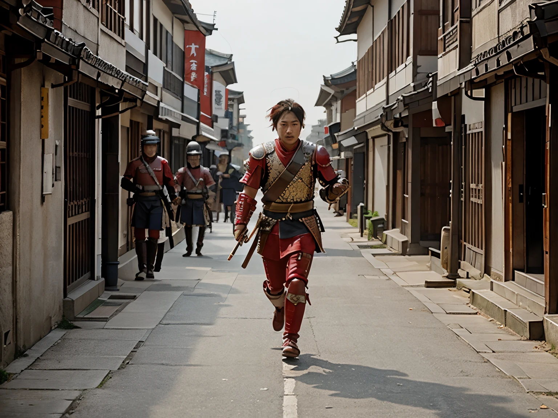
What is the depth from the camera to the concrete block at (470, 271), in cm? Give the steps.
Edges: (460, 264), (481, 278)
True size across the line of sight: about 39.1 cm
Apparent size = sqrt((481 - 460)^2 + (278 - 264)^2) = 25 px
Focal length: about 740 px
Distance from the camera = focal length * true size / apparent size = 740 * 39.1 / 25 = 1157.4 cm
